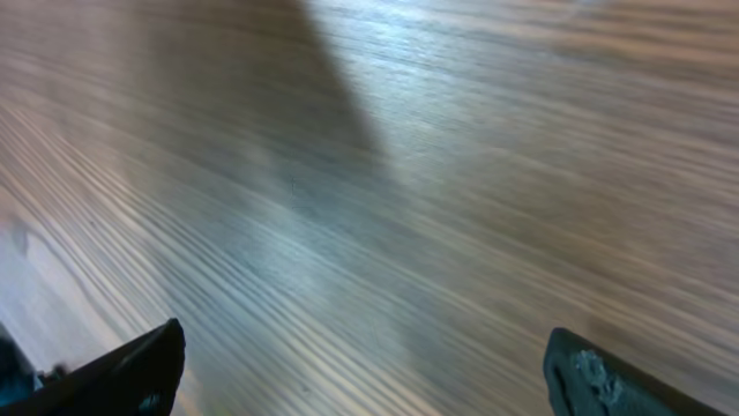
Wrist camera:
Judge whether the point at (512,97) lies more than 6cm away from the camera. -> Yep.
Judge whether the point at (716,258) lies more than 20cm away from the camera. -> Nope.
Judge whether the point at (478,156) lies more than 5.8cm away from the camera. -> Yep.
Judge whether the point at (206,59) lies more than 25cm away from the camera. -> Nope.
